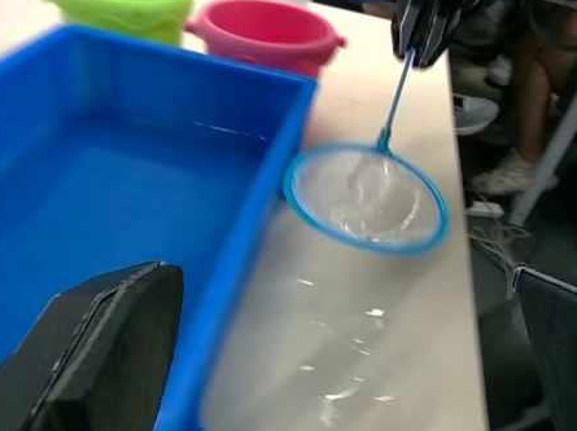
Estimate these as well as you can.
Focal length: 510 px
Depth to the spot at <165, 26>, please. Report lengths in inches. 17.1 inches
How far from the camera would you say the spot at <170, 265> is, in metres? 0.093 metres
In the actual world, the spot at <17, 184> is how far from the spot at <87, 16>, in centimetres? 16.4 centimetres
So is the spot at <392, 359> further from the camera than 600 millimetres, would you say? No
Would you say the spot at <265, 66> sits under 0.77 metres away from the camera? Yes
